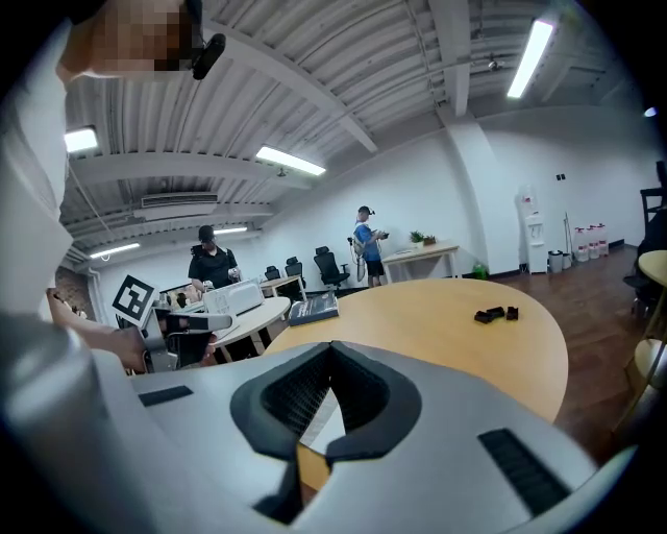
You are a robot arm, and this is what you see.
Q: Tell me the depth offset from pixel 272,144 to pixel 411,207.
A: About 0.45 meters.
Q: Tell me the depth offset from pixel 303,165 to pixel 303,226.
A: About 2.00 meters.
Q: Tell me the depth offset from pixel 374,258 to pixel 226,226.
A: About 2.06 meters.
